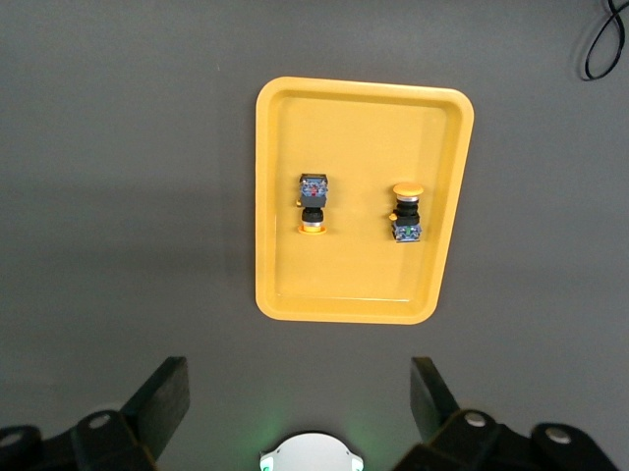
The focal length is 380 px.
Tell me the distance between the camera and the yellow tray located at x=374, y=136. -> approximately 493 mm
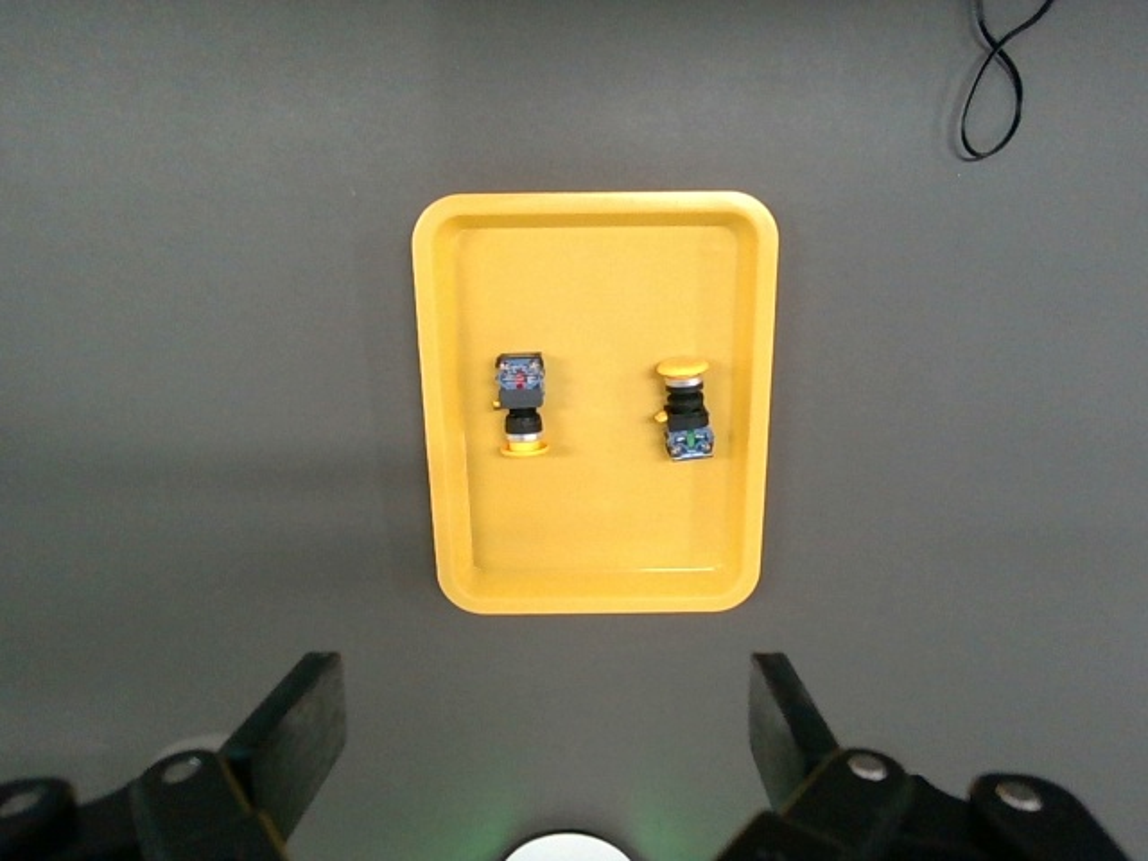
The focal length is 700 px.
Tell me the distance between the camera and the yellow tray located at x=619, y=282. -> approximately 531 mm
